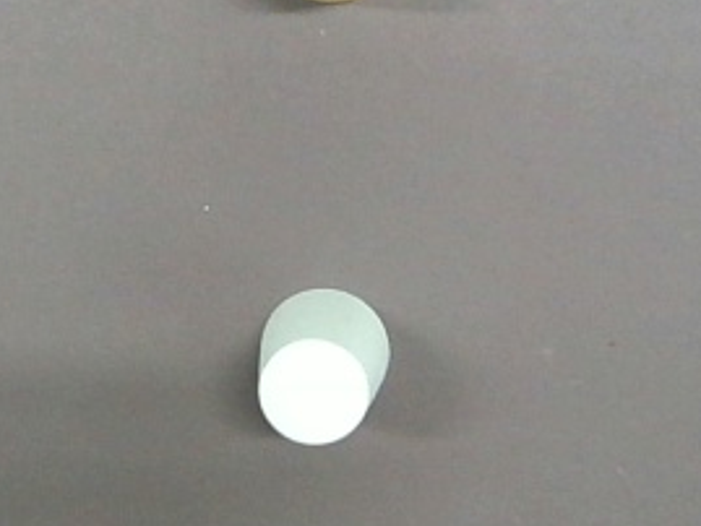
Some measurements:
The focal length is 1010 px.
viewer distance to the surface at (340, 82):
569 mm
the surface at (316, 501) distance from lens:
613 mm
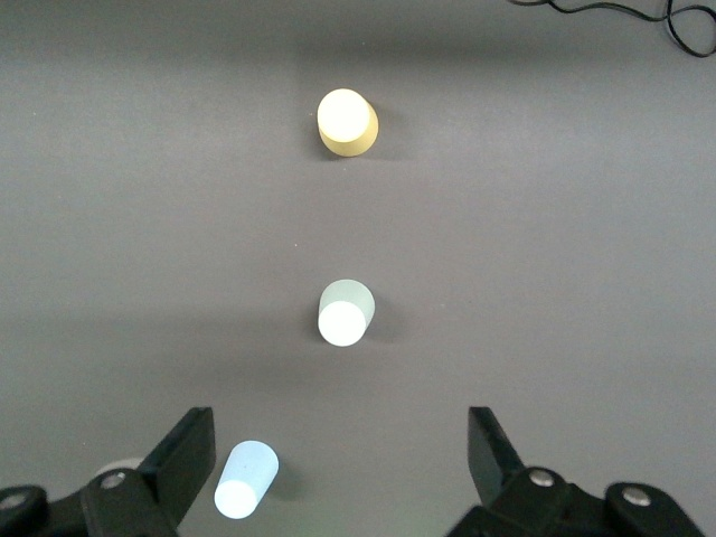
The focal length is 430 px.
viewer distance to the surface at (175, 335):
617 mm
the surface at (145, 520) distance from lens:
88 mm
